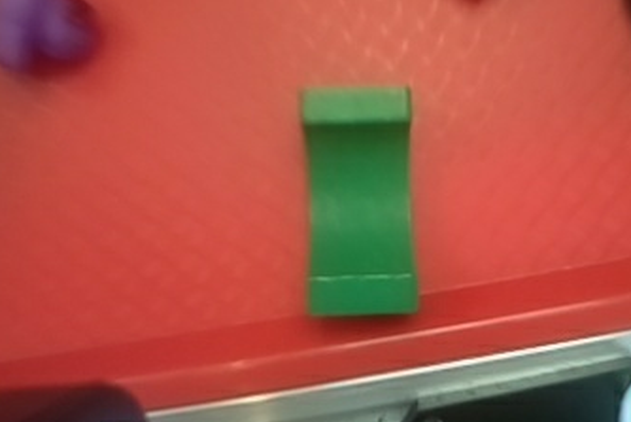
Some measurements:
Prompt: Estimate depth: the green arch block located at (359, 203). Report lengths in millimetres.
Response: Somewhere near 179 millimetres.

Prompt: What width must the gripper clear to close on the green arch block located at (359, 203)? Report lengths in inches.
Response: That'd be about 1.1 inches.

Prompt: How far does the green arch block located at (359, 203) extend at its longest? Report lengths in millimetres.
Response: around 62 millimetres

